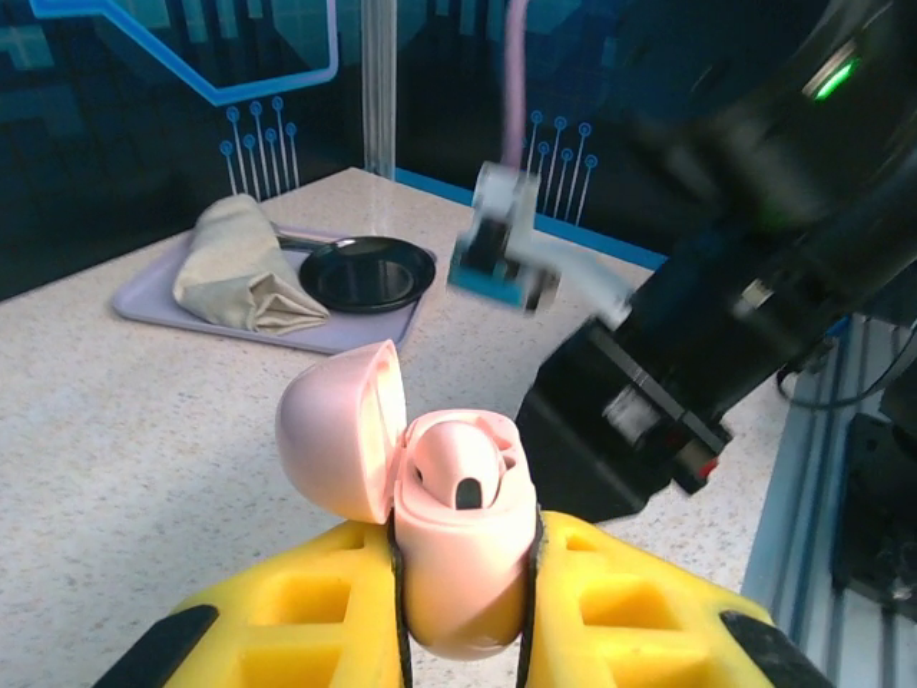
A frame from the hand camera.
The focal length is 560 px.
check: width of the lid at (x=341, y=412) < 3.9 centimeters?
Yes
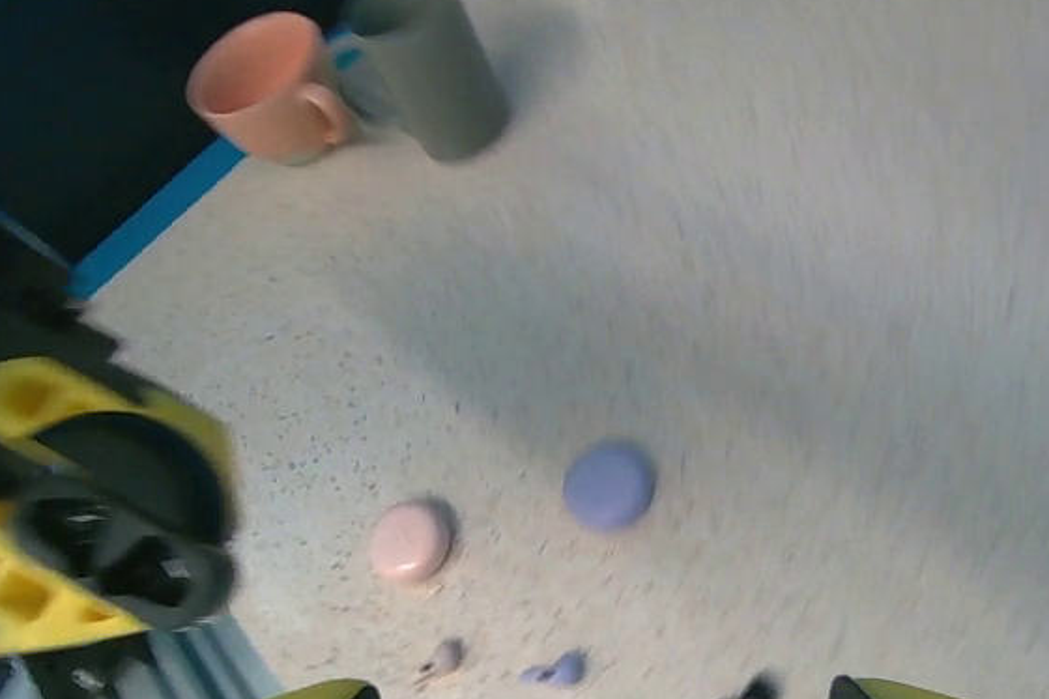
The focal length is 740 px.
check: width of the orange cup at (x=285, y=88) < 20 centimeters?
Yes
